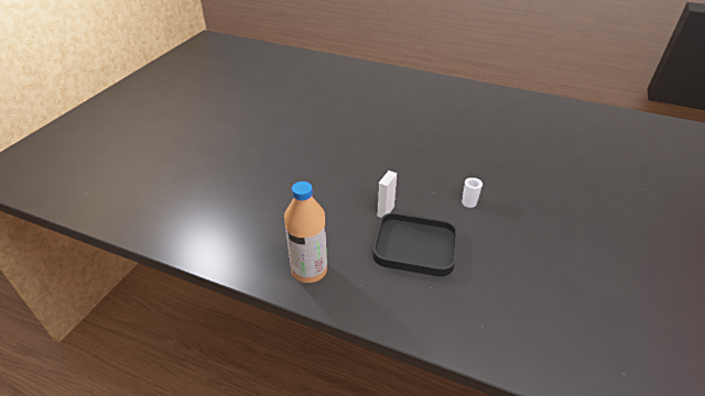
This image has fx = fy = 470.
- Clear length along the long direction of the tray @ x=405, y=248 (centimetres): 13.9
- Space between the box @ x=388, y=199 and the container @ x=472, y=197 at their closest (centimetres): 14.1
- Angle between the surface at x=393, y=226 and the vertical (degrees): 88
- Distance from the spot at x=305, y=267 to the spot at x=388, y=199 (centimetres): 22.3
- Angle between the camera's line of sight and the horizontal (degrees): 41
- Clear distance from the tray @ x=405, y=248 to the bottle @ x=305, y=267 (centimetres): 8.5
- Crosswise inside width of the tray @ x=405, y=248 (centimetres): 11.5
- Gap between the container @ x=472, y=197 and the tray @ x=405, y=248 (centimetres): 7.9
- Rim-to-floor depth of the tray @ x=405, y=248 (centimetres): 1.6
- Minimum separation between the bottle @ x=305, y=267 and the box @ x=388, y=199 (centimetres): 15.3
